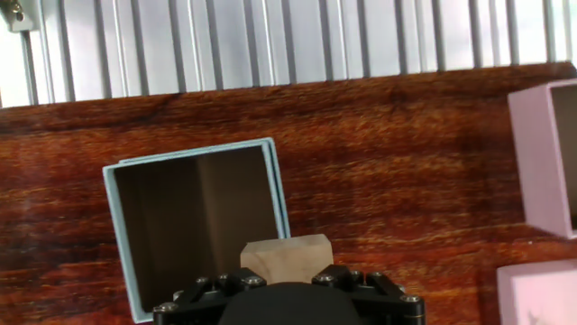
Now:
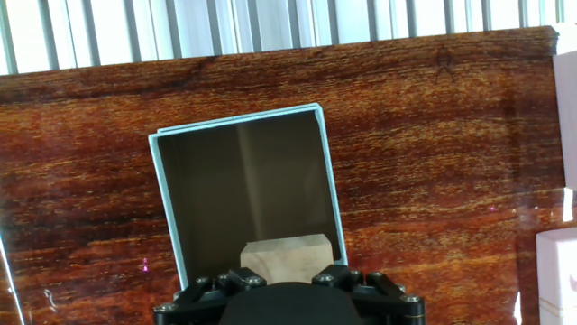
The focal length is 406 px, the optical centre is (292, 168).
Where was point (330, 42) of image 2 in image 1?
[288, 82]
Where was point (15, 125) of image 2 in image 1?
out of view
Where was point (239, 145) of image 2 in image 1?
[199, 176]
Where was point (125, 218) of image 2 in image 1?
[93, 242]
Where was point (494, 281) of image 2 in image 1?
[455, 314]
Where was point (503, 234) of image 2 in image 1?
[463, 267]
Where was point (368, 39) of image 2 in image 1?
[324, 79]
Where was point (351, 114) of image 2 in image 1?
[308, 147]
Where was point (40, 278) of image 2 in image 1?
[13, 297]
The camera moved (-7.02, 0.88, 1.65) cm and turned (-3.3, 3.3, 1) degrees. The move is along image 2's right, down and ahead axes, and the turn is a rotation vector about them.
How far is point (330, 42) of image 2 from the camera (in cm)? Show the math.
Match in image 1: (288, 82)
Lens distortion: small
With the camera's turn undone = (288, 82) rotated by (3.3, -3.3, -1) degrees = (263, 57)
Shift in x = 263 - 330 = -67 px
Pixels from centre = 263 - 292 = -29 px
Depth = (focal length * move right - pixels from centre * move ahead) / shift = (406 * (-7.02) - (-29) * 1.65) / (-67) = (-2850.12 - (-47.85)) / (-67) = -2802.27 / (-67) = 41.8 cm
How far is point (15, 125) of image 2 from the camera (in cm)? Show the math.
Match in image 1: out of view, so can't triangulate
Depth ≈ 40.9 cm
